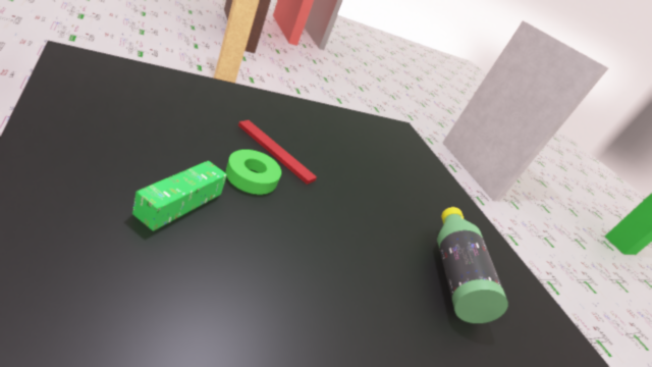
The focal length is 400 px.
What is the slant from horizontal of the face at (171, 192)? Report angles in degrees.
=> 0
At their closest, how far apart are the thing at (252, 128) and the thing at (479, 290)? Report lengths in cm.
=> 19.4
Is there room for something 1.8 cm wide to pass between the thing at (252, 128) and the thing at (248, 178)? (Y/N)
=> Y
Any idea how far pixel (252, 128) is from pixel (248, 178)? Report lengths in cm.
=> 14.9
